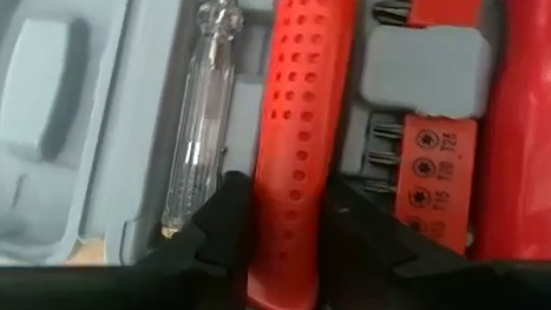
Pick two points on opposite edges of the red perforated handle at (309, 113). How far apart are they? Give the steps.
True size ≈ 1.8 cm
Endpoints: (262, 107), (340, 118)
Apparent size = sqrt((340 - 262)^2 + (118 - 107)^2) = 79 px
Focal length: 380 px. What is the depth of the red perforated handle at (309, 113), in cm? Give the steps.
Depth = focal length * true size / apparent size = 380 * 1.8 / 79 = 8.7 cm
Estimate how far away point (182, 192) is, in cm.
10.1
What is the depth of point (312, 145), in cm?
8.5
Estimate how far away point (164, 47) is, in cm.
9.9
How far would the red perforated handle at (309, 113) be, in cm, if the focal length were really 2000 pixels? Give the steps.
Depth = focal length * true size / apparent size = 2000 * 1.8 / 79 = 45.6 cm
